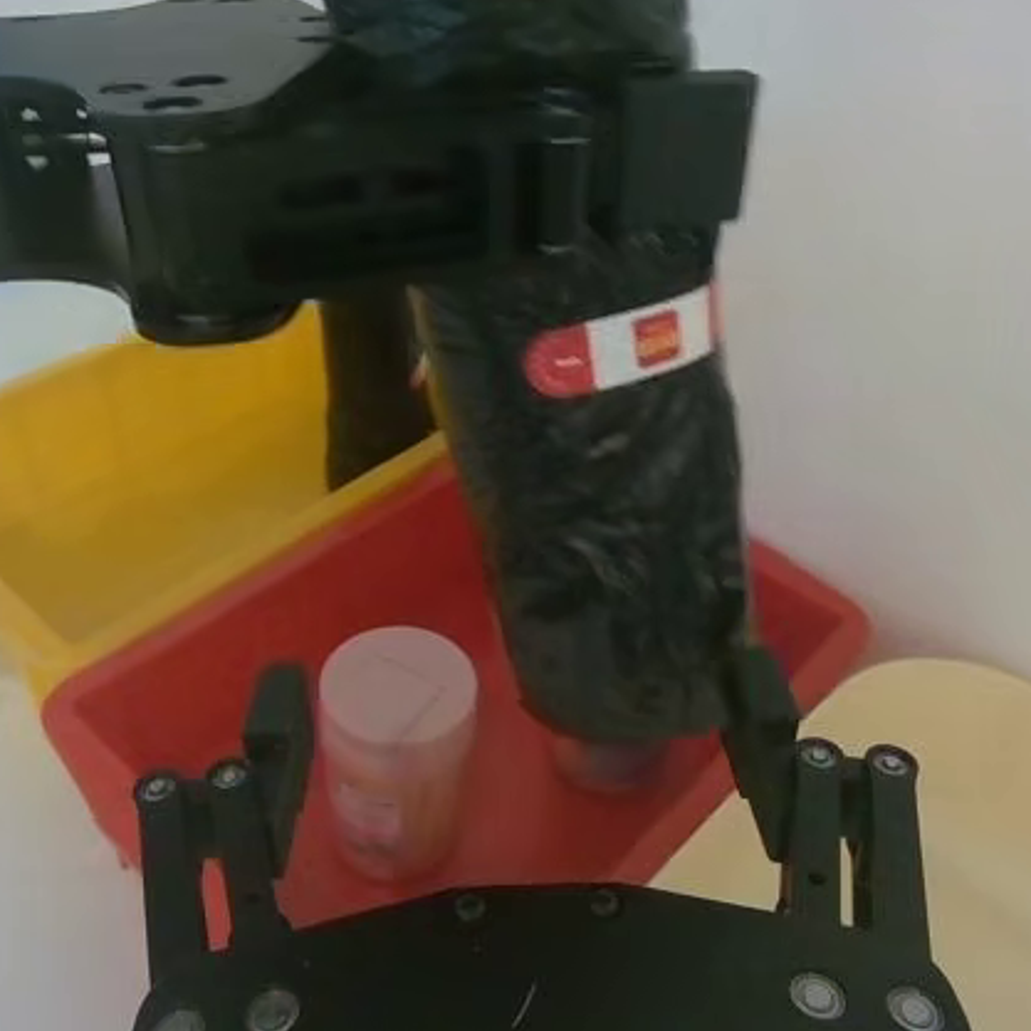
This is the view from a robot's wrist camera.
Taking its longest dimension, the label seen at column 656, row 339 measures about 3.2 centimetres.
Between the garbage bag seen at column 579, row 367 and the pink-lidded jar seen at column 399, row 688, the lens is nearest to the garbage bag.
The picture puts the label seen at column 656, row 339 at a depth of 15.2 centimetres.
The label seen at column 656, row 339 has a width of 1.1 centimetres.
